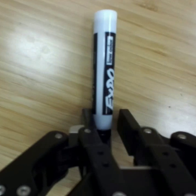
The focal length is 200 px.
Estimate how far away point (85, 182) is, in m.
0.09
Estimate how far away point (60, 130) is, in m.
0.17
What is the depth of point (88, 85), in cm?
16.4
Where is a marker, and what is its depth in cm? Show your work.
Location: (104, 65)
Endpoints: (93, 70), (114, 71)
Span in the image = sqrt((114 - 93)**2 + (71 - 70)**2) = 21 px
Physical span ~ 1.5 cm
Depth = focal length * physical span / span in the image = 200 * 1.5 / 21 = 14.3 cm
